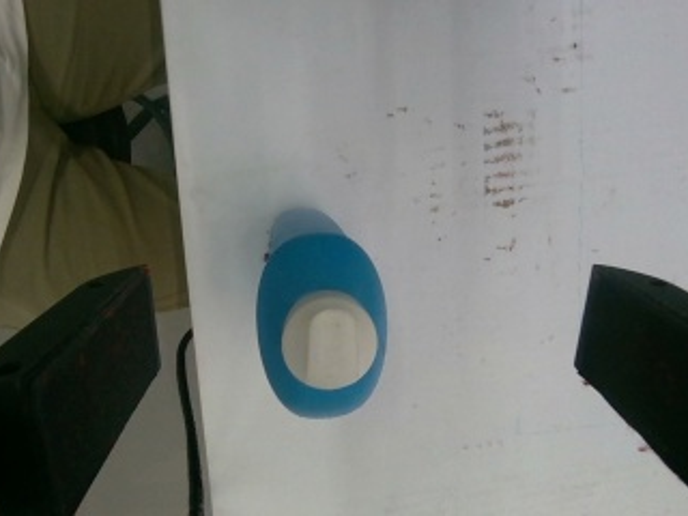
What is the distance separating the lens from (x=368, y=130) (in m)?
0.337

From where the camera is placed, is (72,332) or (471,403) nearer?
(72,332)

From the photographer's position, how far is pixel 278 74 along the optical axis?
0.324 m

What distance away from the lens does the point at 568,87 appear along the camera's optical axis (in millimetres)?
352

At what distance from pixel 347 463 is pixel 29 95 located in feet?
1.347

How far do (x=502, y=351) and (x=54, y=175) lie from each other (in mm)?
404

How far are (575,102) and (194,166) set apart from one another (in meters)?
0.284

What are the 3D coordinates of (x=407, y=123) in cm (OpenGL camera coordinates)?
(4.5, 9.7, -34.0)

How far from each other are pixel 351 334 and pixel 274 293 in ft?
0.134

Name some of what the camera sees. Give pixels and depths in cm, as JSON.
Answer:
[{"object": "blue bottle", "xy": [321, 323], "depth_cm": 14.8}]

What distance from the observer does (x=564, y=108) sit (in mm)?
354

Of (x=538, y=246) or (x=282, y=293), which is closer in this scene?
(x=282, y=293)

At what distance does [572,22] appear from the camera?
34.6cm

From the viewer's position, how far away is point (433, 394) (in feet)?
1.221

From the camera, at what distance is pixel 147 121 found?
2.665 ft

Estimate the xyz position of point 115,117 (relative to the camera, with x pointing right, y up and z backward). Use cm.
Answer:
(-24.0, 14.7, -47.7)

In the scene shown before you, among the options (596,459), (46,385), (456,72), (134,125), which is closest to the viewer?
(46,385)

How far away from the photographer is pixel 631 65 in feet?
1.169
